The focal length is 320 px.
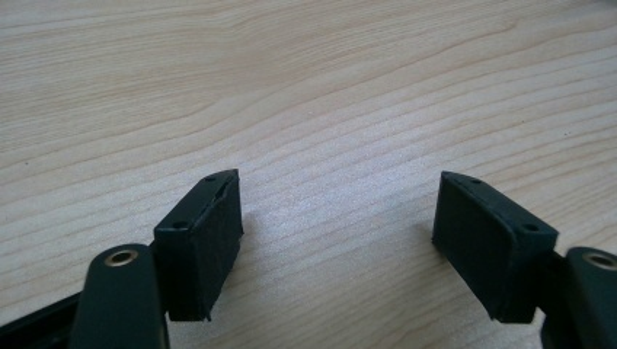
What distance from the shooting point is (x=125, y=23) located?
0.162 m

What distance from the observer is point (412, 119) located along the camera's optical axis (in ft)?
0.438

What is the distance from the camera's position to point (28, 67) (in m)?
0.147

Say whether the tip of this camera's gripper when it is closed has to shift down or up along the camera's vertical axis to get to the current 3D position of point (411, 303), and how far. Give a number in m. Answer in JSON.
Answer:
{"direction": "down", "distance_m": 0.033}

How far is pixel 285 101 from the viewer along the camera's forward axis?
0.453 feet

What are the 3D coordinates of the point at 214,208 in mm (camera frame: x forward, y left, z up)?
(74, 22, -8)

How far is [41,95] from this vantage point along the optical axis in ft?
0.455

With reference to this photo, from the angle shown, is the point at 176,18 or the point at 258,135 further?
the point at 176,18

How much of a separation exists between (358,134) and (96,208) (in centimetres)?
10.2

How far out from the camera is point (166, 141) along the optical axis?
0.127 metres

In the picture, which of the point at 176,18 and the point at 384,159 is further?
the point at 176,18

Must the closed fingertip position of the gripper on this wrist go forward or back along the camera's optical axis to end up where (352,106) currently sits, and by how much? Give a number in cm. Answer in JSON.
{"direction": "forward", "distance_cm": 2.3}

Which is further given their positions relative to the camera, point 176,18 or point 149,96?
point 176,18

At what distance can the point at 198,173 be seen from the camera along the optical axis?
0.395 feet

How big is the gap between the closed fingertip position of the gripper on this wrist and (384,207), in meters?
0.018

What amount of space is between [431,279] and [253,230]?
6.1 cm

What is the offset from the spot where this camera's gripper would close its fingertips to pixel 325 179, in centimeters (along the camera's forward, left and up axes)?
(0.6, 0.3, 0.6)

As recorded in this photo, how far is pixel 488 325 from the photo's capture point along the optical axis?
0.312 feet

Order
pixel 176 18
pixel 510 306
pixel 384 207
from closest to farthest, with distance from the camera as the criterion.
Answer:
pixel 510 306, pixel 384 207, pixel 176 18

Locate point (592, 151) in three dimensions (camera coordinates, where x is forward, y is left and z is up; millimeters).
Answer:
(126, -114, 9)

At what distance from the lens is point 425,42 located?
0.157 meters

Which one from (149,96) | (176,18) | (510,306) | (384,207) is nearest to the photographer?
(510,306)

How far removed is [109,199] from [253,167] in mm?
53

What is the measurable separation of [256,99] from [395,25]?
85 millimetres

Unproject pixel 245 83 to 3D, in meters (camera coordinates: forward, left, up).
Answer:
(0.143, 0.029, 0.041)

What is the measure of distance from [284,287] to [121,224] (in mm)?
61

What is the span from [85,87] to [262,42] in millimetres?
83
